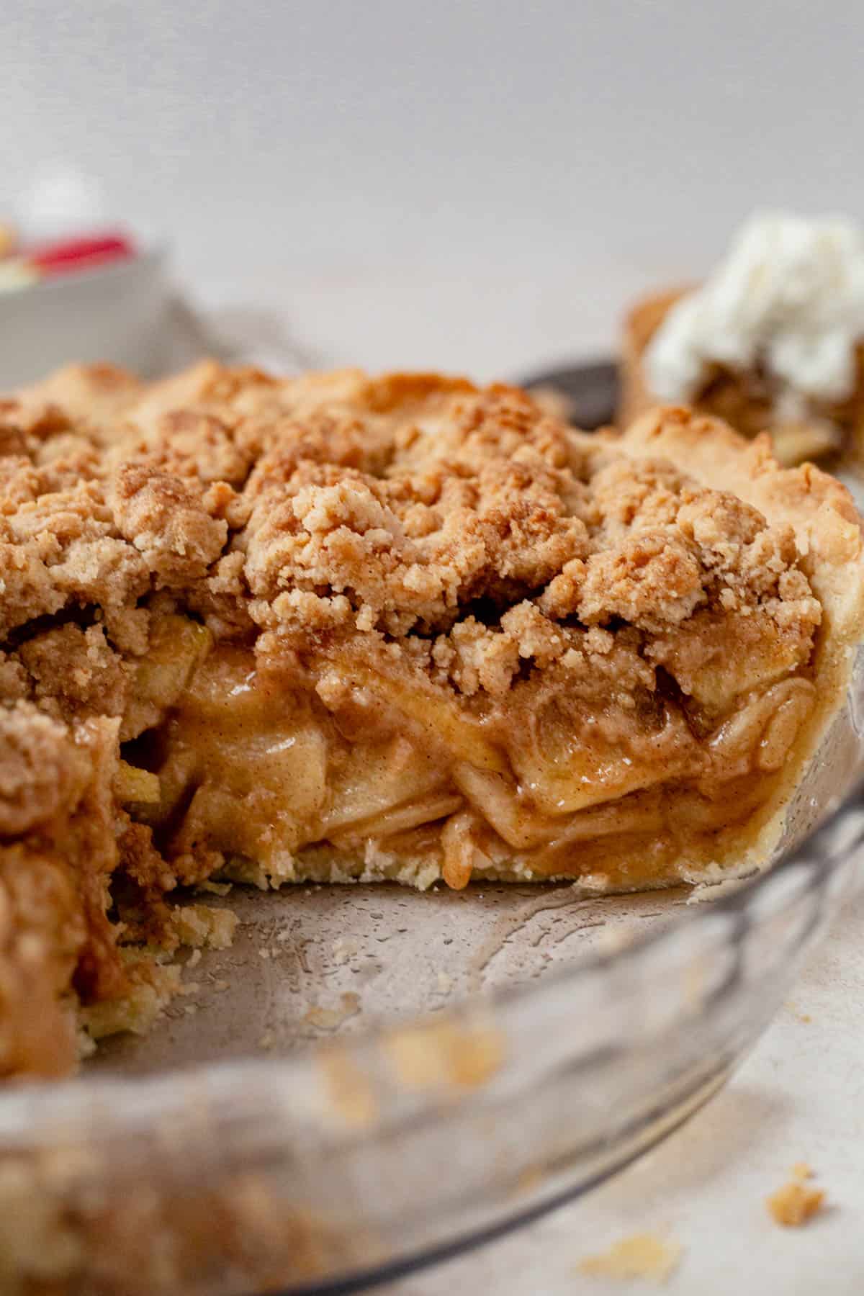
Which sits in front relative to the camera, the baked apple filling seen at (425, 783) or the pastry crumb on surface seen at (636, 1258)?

pastry crumb on surface

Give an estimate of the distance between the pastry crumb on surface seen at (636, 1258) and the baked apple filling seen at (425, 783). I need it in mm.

95

